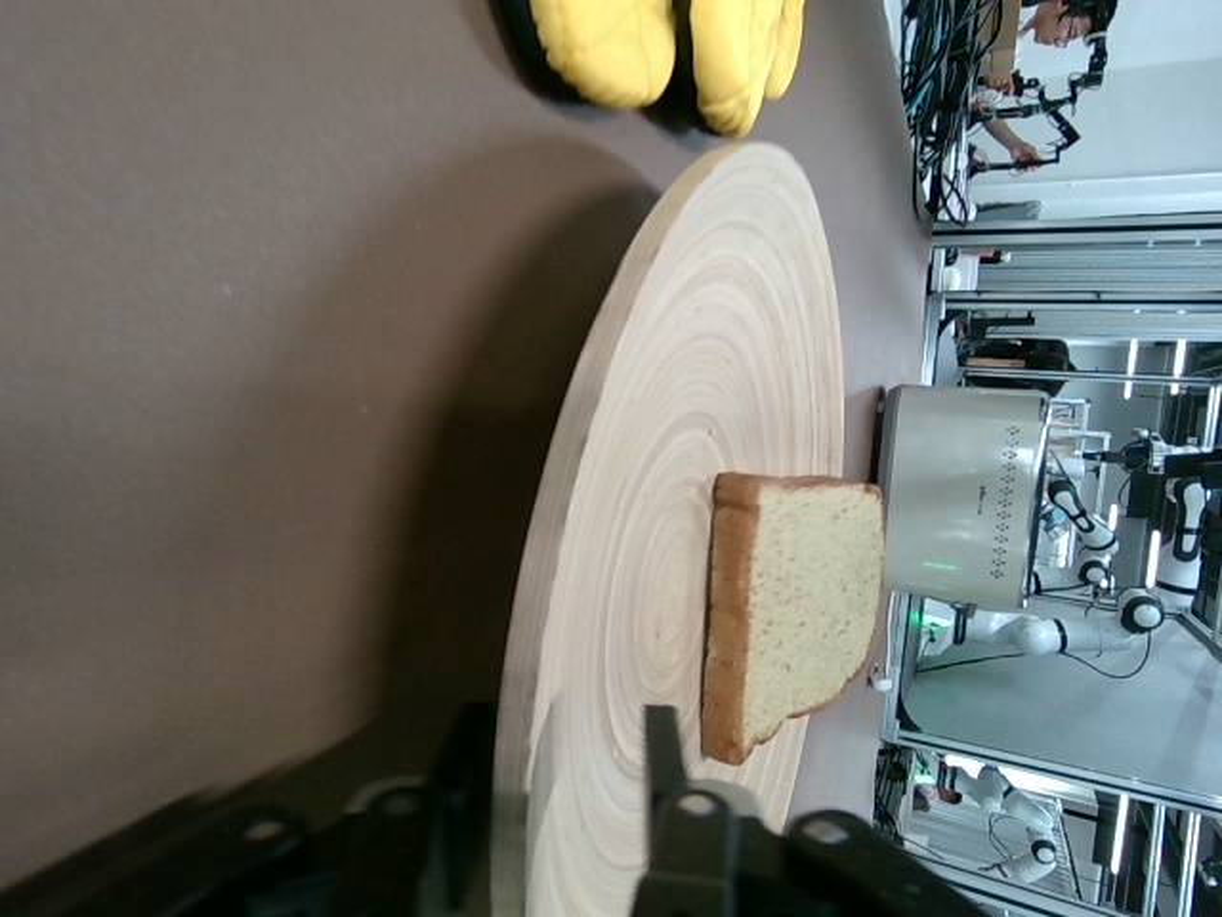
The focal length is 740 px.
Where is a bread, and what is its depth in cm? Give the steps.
Position in the image: (793, 602)
Edges: (787, 718), (801, 478)
Span in the image = √((801 − 787)² + (718 − 478)²) = 240 px
True span ≈ 11.0 cm
Depth = focal length × true span ÷ span in the image = 740 × 11.0 ÷ 240 = 33.9 cm
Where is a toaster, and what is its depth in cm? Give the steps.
Position in the image: (955, 497)
Edges: (950, 602), (967, 389)
Span in the image = √((967 − 950)² + (602 − 389)²) = 214 px
True span ≈ 24.1 cm
Depth = focal length × true span ÷ span in the image = 740 × 24.1 ÷ 214 = 83.3 cm
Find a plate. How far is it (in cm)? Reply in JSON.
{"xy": [707, 344], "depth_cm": 24.4}
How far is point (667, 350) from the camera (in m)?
0.21
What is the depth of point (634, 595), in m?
0.22
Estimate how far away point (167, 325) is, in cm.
10.3
